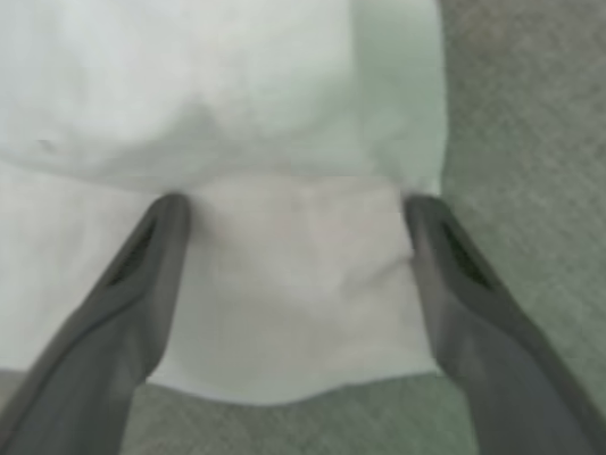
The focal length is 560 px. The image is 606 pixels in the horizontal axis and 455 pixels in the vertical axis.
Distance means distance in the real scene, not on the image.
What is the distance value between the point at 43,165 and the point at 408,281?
6.6 cm

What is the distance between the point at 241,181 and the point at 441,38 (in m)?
0.041

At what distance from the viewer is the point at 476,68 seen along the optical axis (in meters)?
0.090

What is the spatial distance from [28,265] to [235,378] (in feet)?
0.142

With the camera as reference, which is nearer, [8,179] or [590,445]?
[590,445]

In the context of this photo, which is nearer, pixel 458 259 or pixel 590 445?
pixel 590 445

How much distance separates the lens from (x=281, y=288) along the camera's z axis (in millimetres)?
102

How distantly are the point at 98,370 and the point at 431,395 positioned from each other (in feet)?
0.197

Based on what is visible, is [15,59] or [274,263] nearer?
[15,59]

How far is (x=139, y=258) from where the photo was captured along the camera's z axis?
91 millimetres

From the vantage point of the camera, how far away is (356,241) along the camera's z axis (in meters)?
0.100

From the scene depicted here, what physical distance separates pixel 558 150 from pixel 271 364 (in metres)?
0.063

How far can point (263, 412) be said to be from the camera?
106 millimetres

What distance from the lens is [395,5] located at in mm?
84

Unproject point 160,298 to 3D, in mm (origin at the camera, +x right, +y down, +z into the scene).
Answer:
(-22, 11, 88)

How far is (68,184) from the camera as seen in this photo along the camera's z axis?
0.324ft

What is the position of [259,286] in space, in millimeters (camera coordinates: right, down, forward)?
(-8, 11, 103)

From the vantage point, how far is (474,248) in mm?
90

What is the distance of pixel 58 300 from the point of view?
10.3 cm

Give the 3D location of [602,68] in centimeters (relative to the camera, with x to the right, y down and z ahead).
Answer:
(4.9, -2.6, 9.0)

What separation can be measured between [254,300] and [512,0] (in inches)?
2.67
